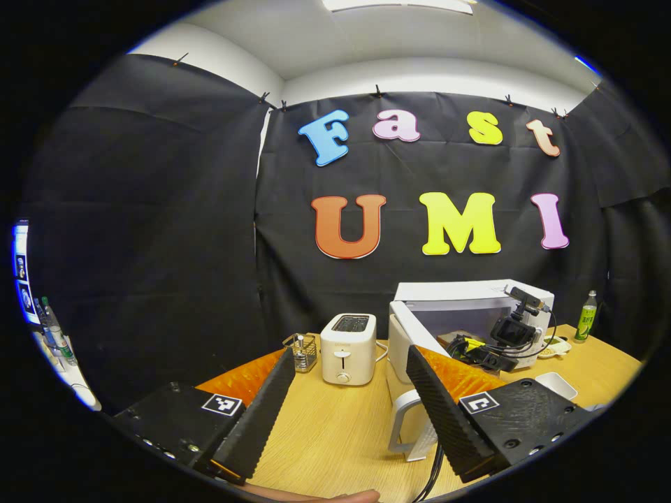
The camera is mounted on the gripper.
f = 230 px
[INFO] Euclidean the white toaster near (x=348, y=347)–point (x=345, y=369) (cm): 7
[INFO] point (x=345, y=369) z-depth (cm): 42
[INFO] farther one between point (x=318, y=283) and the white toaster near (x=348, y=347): point (x=318, y=283)
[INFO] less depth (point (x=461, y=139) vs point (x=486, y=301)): point (x=486, y=301)
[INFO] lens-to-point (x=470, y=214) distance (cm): 76
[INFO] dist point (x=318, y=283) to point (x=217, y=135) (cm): 83
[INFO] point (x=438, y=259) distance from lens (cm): 79
